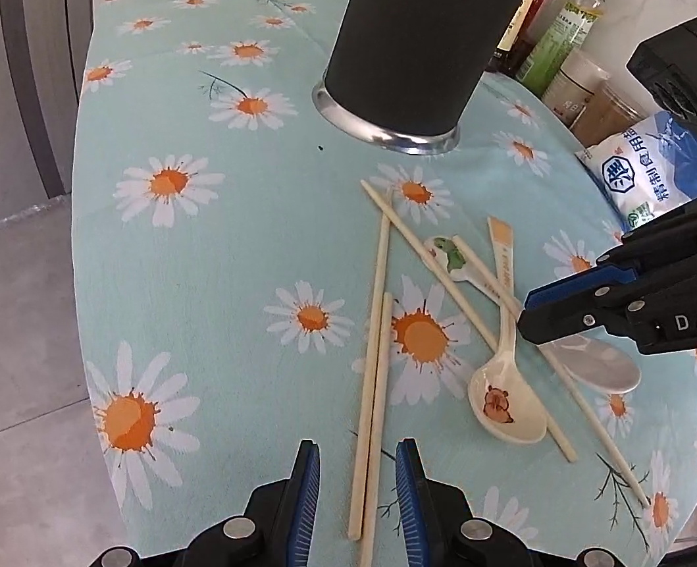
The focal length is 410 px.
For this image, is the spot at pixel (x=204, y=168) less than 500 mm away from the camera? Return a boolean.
True
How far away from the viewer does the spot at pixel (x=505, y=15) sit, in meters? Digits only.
0.203
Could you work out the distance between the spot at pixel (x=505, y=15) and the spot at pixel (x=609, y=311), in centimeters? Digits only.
19.5
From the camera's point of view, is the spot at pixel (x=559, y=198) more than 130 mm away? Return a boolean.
True
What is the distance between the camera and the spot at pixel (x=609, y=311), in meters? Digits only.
0.132
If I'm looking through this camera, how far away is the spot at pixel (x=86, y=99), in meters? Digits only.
0.249
